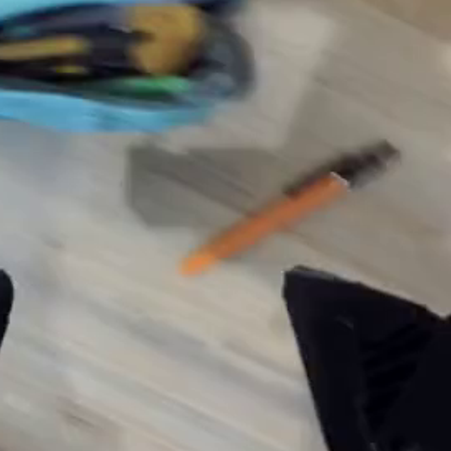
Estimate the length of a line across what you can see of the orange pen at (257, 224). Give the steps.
Real span ≈ 14.5 cm
Endpoints: (182, 270), (391, 145)
Span in pixels = √((391 - 182)² + (270 - 145)²) = 244 px
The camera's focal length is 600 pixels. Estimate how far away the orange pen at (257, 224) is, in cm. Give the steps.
Depth = focal length · real span / span in pixels = 600 · 14.5 / 244 = 35.7 cm
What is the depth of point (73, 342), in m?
0.434
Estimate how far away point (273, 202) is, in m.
0.371
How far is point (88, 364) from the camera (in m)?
0.438
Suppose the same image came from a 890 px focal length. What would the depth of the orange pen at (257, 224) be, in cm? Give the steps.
Depth = focal length · real span / span in pixels = 890 · 14.5 / 244 = 52.9 cm
